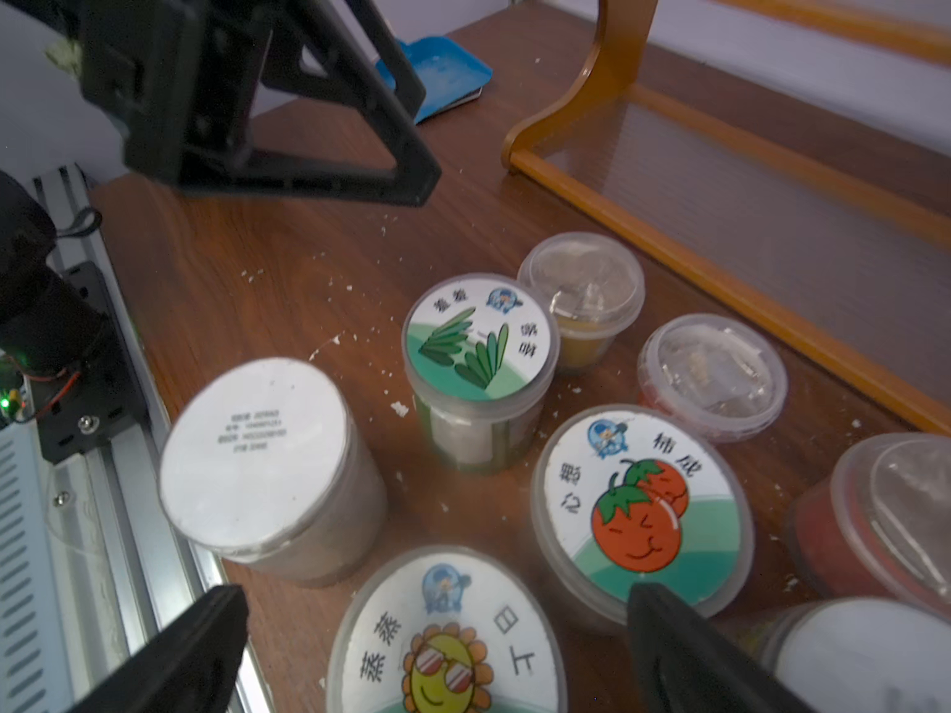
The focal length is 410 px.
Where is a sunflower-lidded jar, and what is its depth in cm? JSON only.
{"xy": [442, 647], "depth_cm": 14.7}
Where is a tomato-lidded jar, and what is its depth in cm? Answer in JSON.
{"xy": [642, 507], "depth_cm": 17.0}
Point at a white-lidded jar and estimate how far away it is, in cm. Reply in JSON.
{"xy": [256, 455], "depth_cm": 17.2}
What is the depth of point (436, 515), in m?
0.26
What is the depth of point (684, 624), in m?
0.08
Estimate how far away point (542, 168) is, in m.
0.41
